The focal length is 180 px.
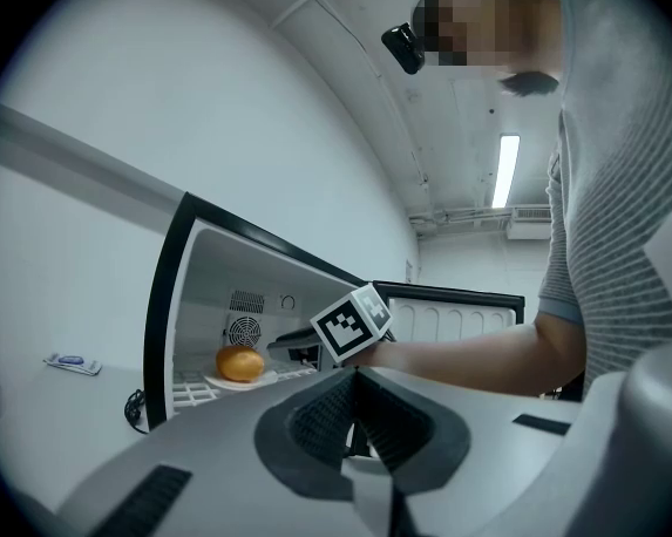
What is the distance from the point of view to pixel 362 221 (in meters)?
1.64

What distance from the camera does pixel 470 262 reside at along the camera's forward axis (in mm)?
2715

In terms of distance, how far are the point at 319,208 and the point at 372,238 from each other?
2.495 ft

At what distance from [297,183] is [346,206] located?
20.38 inches

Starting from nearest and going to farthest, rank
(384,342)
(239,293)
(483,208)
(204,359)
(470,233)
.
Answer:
(384,342) < (204,359) < (239,293) < (483,208) < (470,233)

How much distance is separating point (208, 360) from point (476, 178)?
3.12 m

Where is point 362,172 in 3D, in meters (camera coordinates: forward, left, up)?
(1.705, -0.265, 0.996)

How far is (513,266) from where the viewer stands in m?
2.23

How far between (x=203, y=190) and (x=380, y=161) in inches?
81.56

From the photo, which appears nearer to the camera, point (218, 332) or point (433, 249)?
point (218, 332)

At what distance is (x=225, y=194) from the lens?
28.51 inches

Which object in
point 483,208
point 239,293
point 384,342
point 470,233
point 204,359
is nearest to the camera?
point 384,342

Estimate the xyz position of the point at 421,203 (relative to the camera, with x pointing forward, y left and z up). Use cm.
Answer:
(255.6, -135.0, 106.1)

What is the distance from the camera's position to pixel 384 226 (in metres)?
2.02

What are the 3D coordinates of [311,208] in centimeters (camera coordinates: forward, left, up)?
(113.5, 16.4, 39.6)

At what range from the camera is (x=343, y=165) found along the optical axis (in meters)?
1.43

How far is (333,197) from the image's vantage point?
1.32m

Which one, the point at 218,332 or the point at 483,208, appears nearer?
the point at 218,332

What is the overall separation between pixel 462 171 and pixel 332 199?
200.2 cm

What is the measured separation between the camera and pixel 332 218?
1296 millimetres

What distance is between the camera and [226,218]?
199 millimetres

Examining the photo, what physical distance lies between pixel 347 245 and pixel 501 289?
2.88 meters

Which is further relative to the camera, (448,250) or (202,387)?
(448,250)
